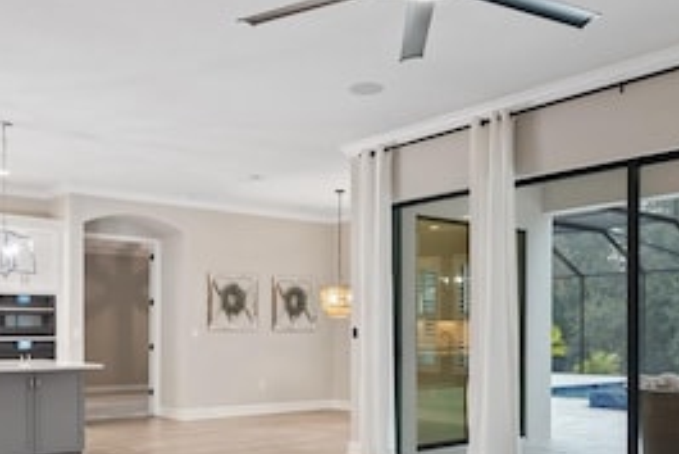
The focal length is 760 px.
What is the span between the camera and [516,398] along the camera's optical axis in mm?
5874

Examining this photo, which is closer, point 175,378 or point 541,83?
point 541,83

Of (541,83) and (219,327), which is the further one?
(219,327)

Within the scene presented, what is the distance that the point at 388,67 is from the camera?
5.55 metres

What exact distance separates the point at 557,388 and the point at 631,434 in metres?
1.48

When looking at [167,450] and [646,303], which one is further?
[167,450]

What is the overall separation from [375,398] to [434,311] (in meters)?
1.03

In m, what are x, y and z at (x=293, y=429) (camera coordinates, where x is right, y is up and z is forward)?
(-0.58, -2.54, 9.19)

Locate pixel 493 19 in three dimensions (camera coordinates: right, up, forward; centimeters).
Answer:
(91, 120, 469)

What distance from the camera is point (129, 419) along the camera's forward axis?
10.3 m

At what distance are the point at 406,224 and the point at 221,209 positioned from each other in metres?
4.29

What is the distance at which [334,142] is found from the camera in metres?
7.67

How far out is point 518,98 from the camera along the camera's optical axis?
614cm

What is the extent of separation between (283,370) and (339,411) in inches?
42.2

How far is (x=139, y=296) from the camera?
526 inches

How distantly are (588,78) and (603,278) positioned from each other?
4.84ft

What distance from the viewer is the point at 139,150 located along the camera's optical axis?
7.93 m

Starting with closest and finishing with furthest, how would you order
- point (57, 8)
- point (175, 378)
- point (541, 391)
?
point (57, 8), point (541, 391), point (175, 378)

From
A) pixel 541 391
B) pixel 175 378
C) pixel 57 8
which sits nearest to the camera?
pixel 57 8

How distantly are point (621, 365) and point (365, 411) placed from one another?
2.59 m

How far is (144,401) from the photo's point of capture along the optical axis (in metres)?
12.0

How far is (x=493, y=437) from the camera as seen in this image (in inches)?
231

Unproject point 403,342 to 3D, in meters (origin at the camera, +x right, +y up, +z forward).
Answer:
(0.62, -1.14, 7.30)
